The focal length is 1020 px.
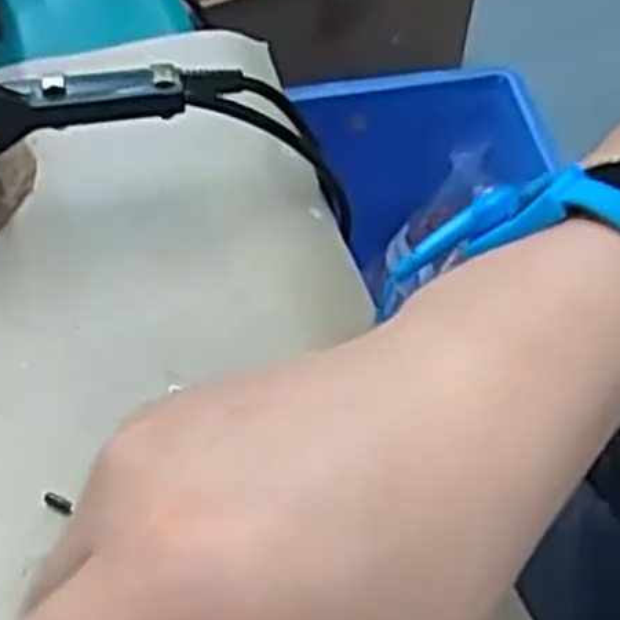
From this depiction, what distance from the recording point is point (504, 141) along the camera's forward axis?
3.983 ft

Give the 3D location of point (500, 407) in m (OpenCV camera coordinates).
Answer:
(0.040, 0.021, 0.218)

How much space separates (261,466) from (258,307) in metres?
0.168

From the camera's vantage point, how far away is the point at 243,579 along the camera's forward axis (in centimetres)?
18.9

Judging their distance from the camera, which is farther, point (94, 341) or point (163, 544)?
point (94, 341)

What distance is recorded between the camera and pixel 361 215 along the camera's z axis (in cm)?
126.8

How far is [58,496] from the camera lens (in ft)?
1.013

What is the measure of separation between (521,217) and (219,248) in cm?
13.3

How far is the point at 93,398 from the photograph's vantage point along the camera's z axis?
1.090ft

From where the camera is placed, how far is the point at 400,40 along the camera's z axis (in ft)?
4.116

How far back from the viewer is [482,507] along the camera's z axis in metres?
0.211

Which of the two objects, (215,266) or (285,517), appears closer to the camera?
(285,517)

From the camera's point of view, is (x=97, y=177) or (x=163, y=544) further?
(x=97, y=177)

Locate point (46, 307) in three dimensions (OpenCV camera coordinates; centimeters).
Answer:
(-9.4, -0.1, 35.9)

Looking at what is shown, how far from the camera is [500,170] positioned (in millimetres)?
1236

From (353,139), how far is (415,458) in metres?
1.021

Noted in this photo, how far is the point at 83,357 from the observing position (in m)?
0.344

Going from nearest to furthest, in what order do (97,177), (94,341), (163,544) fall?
(163,544), (94,341), (97,177)

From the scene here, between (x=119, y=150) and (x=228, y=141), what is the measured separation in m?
0.042

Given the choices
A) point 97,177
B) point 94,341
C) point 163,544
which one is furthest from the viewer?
point 97,177

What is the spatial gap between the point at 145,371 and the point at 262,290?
2.12 inches

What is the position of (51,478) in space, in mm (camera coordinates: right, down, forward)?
(-82, 53, 313)

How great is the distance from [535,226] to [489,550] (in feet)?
0.309
